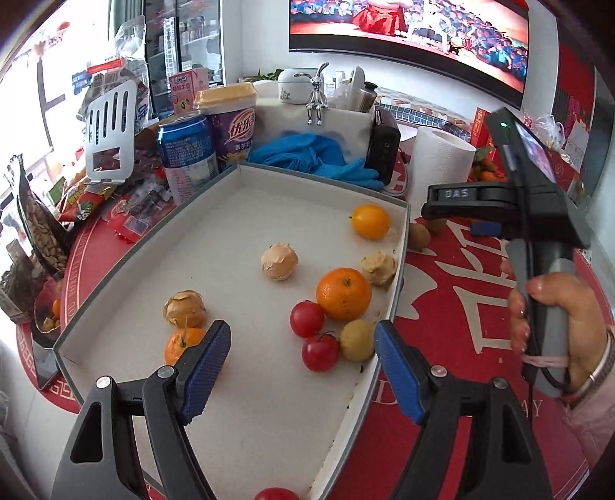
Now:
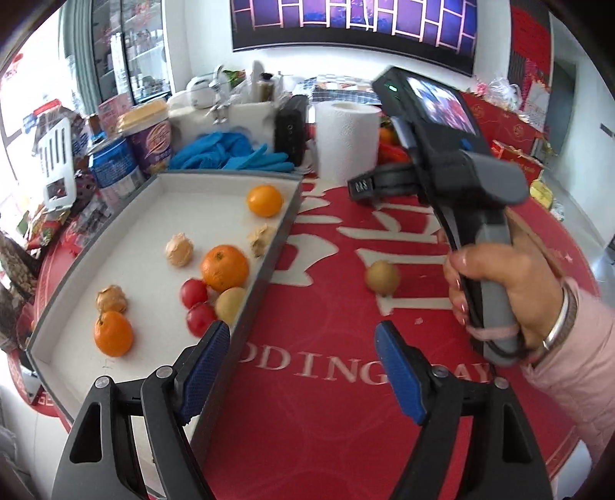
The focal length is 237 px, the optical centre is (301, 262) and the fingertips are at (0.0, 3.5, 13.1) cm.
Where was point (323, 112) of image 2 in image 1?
[426, 139]
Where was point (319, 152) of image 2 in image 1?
[414, 179]
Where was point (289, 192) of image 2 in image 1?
[397, 218]
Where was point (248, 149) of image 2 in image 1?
[341, 158]
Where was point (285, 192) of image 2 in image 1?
[393, 216]
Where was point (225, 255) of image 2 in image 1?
[353, 282]
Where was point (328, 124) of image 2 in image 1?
[430, 153]
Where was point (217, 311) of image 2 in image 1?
[343, 345]
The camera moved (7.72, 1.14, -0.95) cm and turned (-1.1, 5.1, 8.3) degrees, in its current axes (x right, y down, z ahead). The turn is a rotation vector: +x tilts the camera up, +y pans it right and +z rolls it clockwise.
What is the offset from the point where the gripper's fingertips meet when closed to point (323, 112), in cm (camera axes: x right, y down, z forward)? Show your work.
Same point in image 1: (426, 139)
Lens distortion: too large to triangulate
Depth by eye ≈ 23.0 cm
Right of the camera ≈ 2.4 cm
Down from the camera ≈ -17.1 cm
Offset = (right, down, depth) − fingertips = (2.4, -17.1, 23.0) − (0.0, 3.5, 13.1) = (2.4, -20.6, 9.9) cm
Between the fingers? no
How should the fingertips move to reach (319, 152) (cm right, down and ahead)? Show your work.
Same point in image 1: (414, 179)
Lens distortion: too large to triangulate
Depth by eye ≈ 27.3 cm
Right of the camera ≈ 2.3 cm
Down from the camera ≈ -13.7 cm
Offset = (right, down, depth) − fingertips = (2.3, -13.7, 27.3) − (0.0, 3.5, 13.1) = (2.3, -17.2, 14.2) cm
Between the fingers? no
